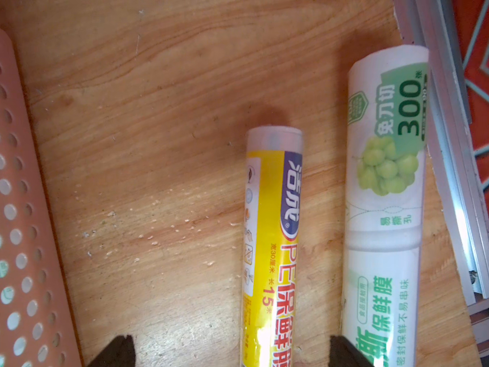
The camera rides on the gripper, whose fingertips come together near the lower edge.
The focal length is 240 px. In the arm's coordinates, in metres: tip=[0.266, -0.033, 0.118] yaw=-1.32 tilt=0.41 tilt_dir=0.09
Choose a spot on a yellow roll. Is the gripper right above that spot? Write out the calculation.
Yellow roll: pixel (267, 264)
Spot straight below the gripper: (229, 270)
Gap right in the image ≈ 0.025 m
Gap up in the image ≈ 0.015 m
Image right, in the arm's axes = (cos(yaw), sin(yaw)) = (cos(-1.32), sin(-1.32)) = (0.248, -0.969)
Image up, in the arm's axes = (-sin(yaw), cos(yaw)) = (0.969, 0.248)
Move = gap right × image right + gap up × image up = 0.025 × (0.248, -0.969) + 0.015 × (0.969, 0.248) = (0.021, -0.021) m
New position = tip + move = (0.266, -0.033) + (0.021, -0.021) = (0.287, -0.054) m
Distance to move = √(0.021² + (-0.021)²) = 0.030 m
Lined up (within 0.02 m)? 0.030 ≥ 0.02, so no
